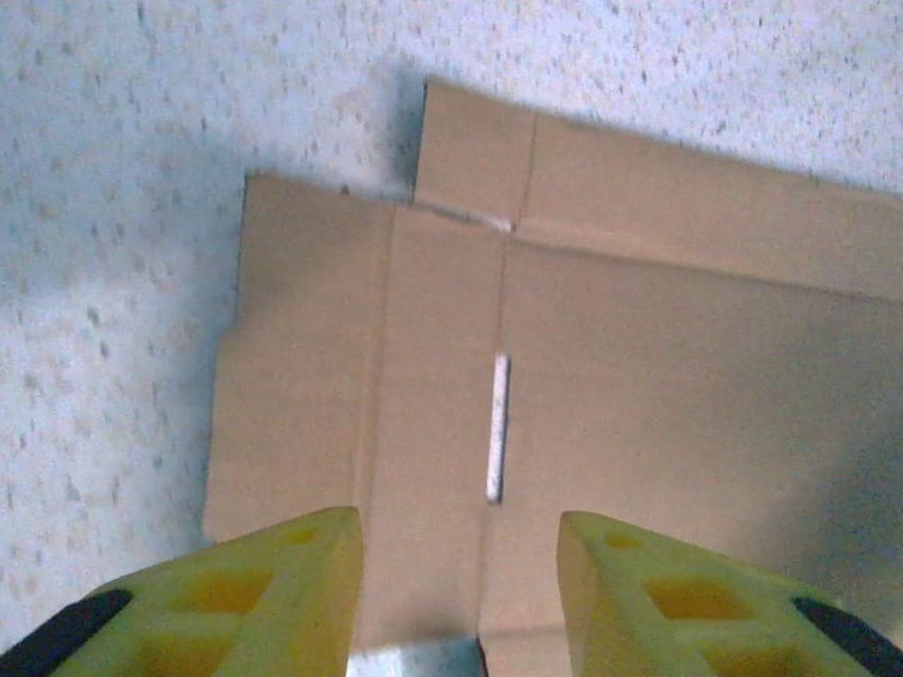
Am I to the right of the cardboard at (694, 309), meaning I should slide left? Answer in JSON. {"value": false}
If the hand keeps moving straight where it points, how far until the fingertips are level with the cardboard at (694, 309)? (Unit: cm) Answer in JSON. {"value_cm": 16.4}
